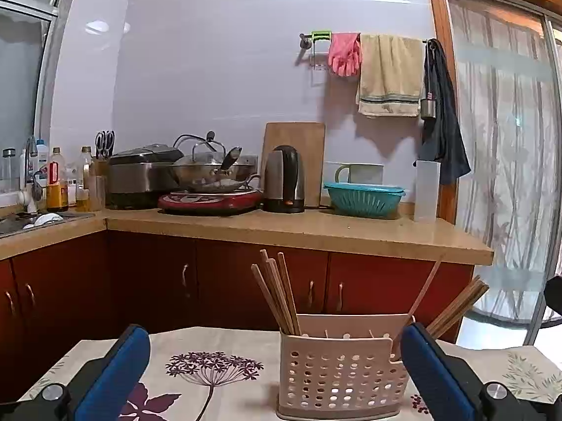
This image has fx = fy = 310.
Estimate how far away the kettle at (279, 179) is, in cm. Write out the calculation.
Actual size ≈ 13.6 cm
Edge pixels: (264, 179), (304, 179)
Size in pixels = 304 − 264 = 40 px
Depth = focal length × actual size ÷ size in pixels = 310 × 13.6 ÷ 40 = 105.4 cm
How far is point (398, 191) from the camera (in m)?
0.935
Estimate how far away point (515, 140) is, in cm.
110.7
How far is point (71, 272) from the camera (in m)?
0.768
